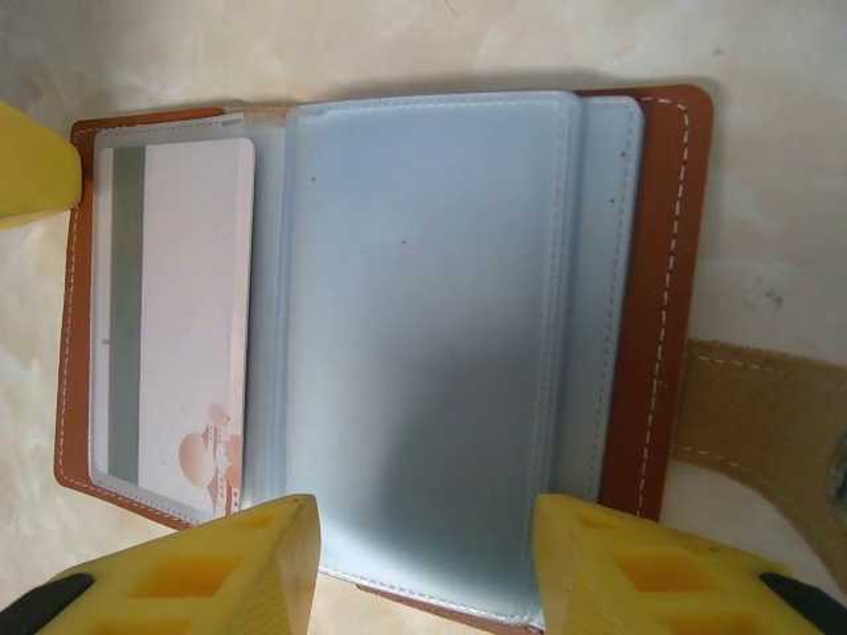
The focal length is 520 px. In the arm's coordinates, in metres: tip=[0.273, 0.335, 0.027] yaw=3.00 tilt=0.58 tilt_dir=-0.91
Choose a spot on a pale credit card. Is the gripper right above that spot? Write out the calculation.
Pale credit card: pixel (172, 318)
Spot straight below the gripper: (440, 507)
Gap right in the picture ≈ -0.069 m
Gap up in the picture ≈ 0.035 m
Picture right, in the arm's axes = (cos(yaw), sin(yaw)) = (cos(3.00), sin(3.00)) = (-0.990, 0.141)
Picture up, in the arm's axes = (-sin(yaw), cos(yaw)) = (-0.141, -0.990)
Move = gap right × picture right + gap up × picture up = -0.069 × (-0.990, 0.141) + 0.035 × (-0.141, -0.990) = (0.063, -0.044) m
Goal = tip + move = (0.273, 0.335) + (0.063, -0.044) = (0.336, 0.291) m
Distance to move = √(0.063² + (-0.044)²) = 0.077 m
Lined up (within 0.02 m)? 0.077 ≥ 0.02, so no
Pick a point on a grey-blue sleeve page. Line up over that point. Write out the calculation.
Grey-blue sleeve page: pixel (424, 331)
Spot straight below the gripper: (440, 507)
Gap right in the picture ≈ -0.003 m
Gap up in the picture ≈ 0.033 m
Picture right, in the arm's axes = (cos(yaw), sin(yaw)) = (cos(3.00), sin(3.00)) = (-0.990, 0.141)
Picture up, in the arm's axes = (-sin(yaw), cos(yaw)) = (-0.141, -0.990)
Move = gap right × picture right + gap up × picture up = -0.003 × (-0.990, 0.141) + 0.033 × (-0.141, -0.990) = (-0.002, -0.033) m
Goal = tip + move = (0.273, 0.335) + (-0.002, -0.033) = (0.271, 0.302) m
Distance to move = √((-0.002)² + (-0.033)²) = 0.033 m
Already lined up (within 0.02 m)? 0.033 ≥ 0.02, so no
